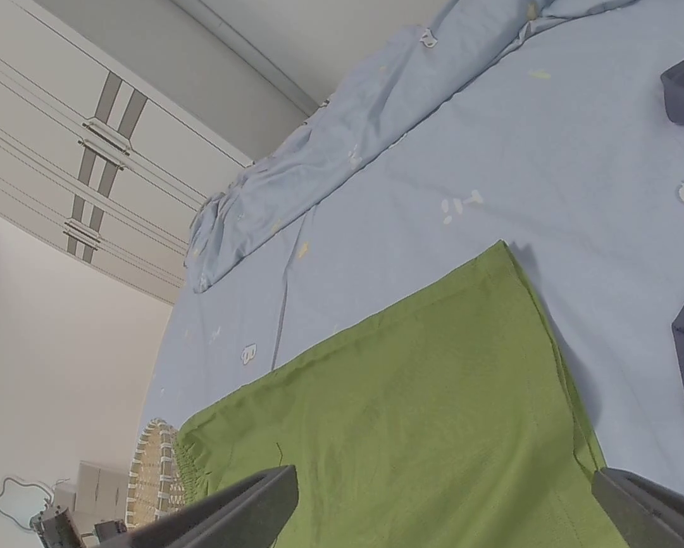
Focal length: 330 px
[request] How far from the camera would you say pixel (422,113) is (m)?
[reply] Approx. 0.487 m.
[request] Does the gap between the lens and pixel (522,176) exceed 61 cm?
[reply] No.
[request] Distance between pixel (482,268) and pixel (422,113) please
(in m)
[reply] Approx. 0.350 m.
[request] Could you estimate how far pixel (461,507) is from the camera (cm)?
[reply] Approx. 15.6 cm.
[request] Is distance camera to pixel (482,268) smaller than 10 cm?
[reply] No.
